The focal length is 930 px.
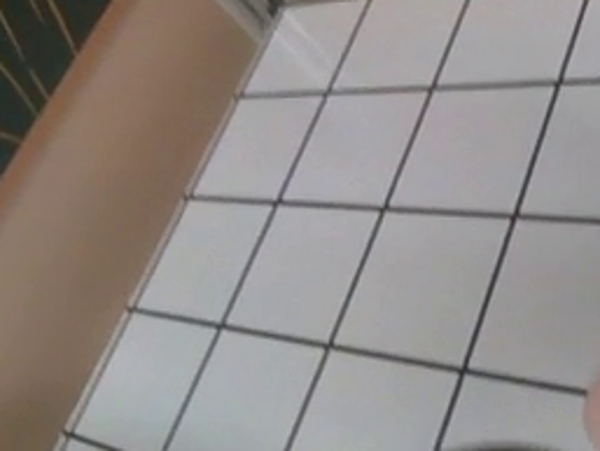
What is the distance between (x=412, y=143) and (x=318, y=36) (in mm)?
177

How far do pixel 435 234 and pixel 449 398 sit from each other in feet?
0.37

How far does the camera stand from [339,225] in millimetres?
635

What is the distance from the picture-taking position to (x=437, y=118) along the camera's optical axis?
632 millimetres

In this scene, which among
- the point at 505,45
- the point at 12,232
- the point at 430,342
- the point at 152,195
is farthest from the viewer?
the point at 152,195

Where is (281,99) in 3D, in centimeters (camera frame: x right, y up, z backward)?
(-1.4, 10.2, -74.9)

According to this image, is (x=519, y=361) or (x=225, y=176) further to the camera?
(x=225, y=176)

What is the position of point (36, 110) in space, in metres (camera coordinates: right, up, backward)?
(-0.204, 0.089, -0.731)

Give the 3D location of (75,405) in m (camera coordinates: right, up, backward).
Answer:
(-0.164, -0.132, -0.704)

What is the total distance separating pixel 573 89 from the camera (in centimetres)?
57.2

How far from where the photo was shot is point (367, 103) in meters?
0.68

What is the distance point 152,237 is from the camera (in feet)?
2.48

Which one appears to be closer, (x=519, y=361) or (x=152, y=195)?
(x=519, y=361)

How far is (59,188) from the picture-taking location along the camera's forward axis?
0.75 metres

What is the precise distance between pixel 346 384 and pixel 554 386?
134mm

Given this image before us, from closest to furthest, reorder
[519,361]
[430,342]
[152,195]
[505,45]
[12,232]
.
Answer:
[519,361], [430,342], [505,45], [12,232], [152,195]

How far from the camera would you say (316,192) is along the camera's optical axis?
66.6 centimetres

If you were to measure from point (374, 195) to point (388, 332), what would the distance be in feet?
0.36

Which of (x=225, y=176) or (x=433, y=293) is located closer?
(x=433, y=293)

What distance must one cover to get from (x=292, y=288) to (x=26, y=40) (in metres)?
0.29

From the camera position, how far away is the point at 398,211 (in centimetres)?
60.9

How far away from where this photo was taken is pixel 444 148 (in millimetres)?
613

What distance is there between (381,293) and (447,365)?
0.07 meters
